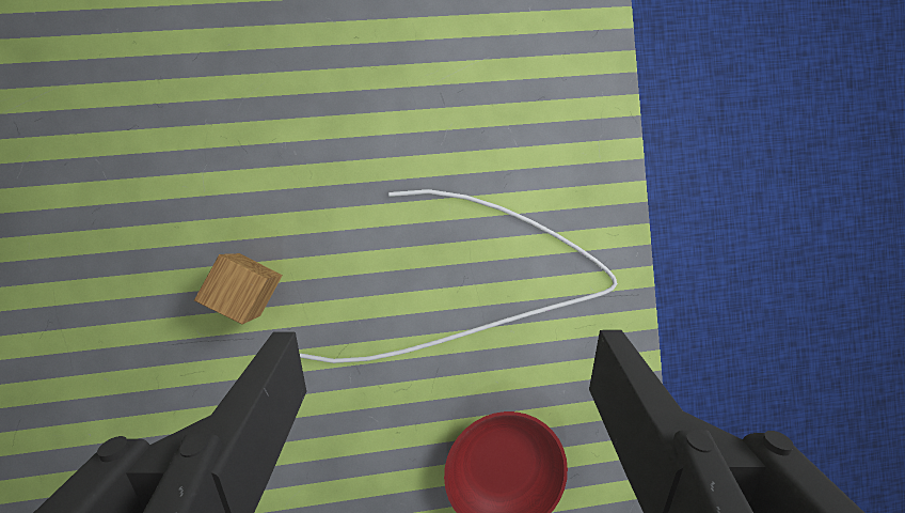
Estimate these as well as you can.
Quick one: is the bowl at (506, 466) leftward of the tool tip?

no

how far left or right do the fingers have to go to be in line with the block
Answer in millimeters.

158 millimeters to the left

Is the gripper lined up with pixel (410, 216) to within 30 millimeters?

no

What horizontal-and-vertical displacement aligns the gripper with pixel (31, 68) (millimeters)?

333 millimeters to the left, then 73 millimeters up

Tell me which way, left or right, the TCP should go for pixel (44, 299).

left

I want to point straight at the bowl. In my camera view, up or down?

down

